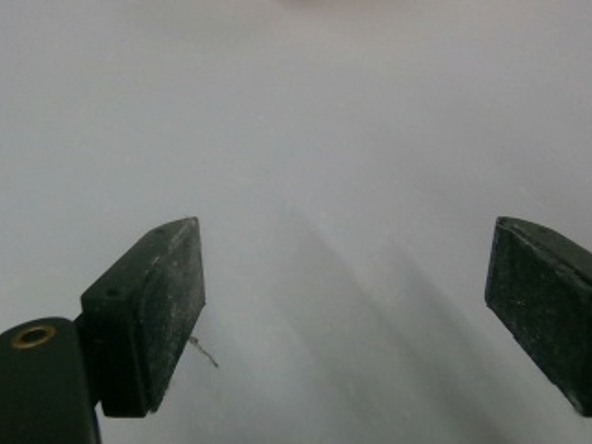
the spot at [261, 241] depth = 6 inches
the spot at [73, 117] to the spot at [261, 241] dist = 4 inches
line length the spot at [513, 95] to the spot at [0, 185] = 8 inches
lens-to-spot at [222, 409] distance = 5 inches
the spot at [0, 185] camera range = 7 inches
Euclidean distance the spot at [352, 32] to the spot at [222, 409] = 6 inches
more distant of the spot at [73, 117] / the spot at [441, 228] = The spot at [73, 117]
